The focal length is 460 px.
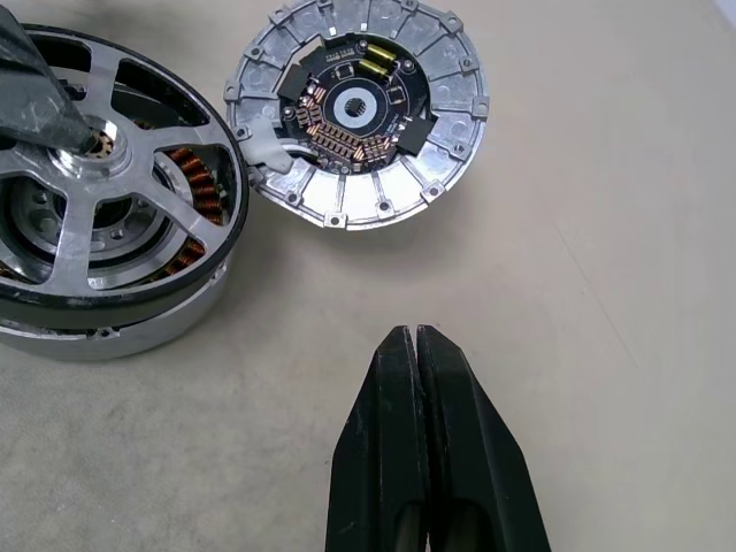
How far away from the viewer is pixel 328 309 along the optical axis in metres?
0.167

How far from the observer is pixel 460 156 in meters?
0.140

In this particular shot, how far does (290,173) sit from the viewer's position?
14.3 centimetres

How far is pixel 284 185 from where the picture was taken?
5.61 inches

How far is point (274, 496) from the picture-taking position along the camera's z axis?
0.443ft

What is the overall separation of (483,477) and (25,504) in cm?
12.2

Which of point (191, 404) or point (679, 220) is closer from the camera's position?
point (191, 404)

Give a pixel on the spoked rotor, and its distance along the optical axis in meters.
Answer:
(116, 173), 0.117 meters

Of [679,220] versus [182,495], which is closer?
[182,495]

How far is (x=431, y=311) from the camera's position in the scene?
0.180 meters

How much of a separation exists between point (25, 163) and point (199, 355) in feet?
0.235

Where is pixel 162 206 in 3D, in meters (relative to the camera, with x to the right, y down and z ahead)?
(-0.053, -0.018, 0.120)

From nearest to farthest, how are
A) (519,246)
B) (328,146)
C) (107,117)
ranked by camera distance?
1. (107,117)
2. (328,146)
3. (519,246)

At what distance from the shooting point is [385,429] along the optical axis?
68 millimetres

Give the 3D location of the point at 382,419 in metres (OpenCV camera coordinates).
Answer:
(0.003, 0.022, 0.070)

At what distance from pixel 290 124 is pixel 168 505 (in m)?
0.120

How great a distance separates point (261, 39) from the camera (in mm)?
151

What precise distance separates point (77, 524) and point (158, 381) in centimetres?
4.1
